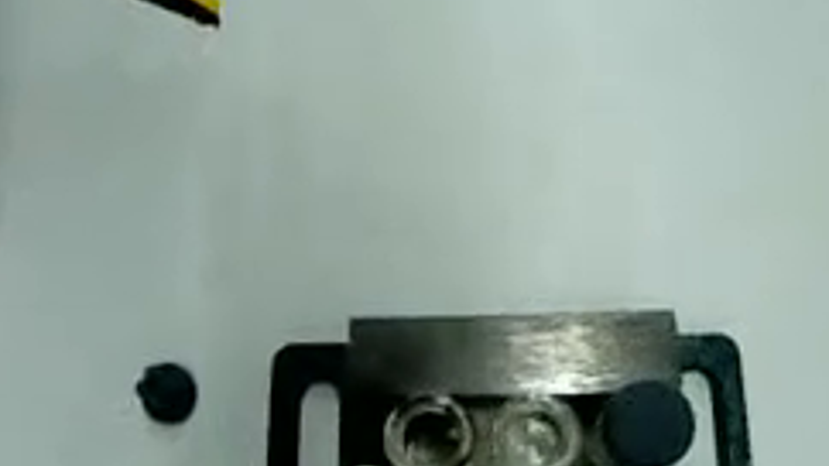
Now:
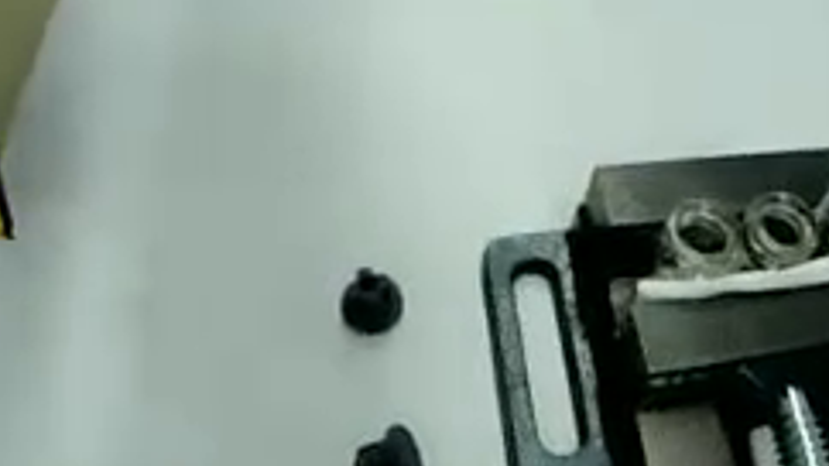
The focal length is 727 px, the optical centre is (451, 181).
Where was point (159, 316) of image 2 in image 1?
[2, 372]
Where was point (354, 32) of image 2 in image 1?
[218, 68]
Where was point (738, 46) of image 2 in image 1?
[648, 107]
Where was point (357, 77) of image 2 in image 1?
[209, 125]
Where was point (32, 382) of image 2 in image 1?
out of view
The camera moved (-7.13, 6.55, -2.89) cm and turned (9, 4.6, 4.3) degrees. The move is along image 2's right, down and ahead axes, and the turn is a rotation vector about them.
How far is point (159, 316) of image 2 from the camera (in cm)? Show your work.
Same point in image 1: (2, 372)
Lens distortion: too large to triangulate
Estimated depth: about 21.1 cm
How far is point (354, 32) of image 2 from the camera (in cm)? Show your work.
Same point in image 1: (218, 68)
Lens distortion: too large to triangulate
Estimated depth: about 28.6 cm
